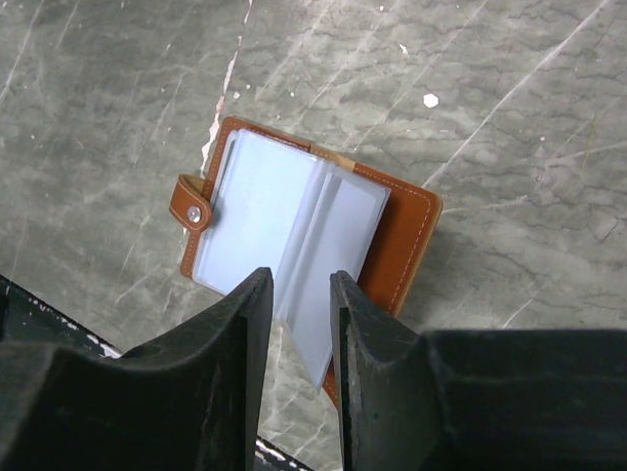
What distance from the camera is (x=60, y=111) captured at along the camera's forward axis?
286 mm

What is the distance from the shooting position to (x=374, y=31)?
207mm

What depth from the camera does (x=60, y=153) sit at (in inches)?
11.44

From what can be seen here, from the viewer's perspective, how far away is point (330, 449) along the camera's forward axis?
24.1 centimetres

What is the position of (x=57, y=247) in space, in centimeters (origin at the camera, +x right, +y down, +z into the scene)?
(-19.2, 0.9, 30.2)

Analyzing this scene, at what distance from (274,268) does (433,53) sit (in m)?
0.140

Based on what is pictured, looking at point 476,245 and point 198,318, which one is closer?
point 198,318

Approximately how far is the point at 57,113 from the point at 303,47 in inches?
7.56

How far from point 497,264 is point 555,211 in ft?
0.118

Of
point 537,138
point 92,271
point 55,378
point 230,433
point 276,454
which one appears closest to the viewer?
point 55,378

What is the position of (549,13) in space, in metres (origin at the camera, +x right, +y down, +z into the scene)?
(0.108, -0.101, 0.180)

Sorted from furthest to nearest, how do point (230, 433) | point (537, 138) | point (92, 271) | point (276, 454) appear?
point (92, 271)
point (276, 454)
point (537, 138)
point (230, 433)

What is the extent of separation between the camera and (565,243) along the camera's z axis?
0.187 meters

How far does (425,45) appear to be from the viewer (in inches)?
7.83

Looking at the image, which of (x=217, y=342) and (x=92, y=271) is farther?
(x=92, y=271)

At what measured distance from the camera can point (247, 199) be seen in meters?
0.227

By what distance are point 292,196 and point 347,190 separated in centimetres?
4.6

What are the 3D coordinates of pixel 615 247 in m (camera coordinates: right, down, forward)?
(0.137, 0.006, 0.181)

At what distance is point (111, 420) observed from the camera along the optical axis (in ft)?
0.138

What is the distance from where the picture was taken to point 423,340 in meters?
0.035

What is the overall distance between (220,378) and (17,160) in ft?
1.066

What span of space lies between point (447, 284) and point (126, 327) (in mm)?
220

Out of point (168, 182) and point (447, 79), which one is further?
point (168, 182)
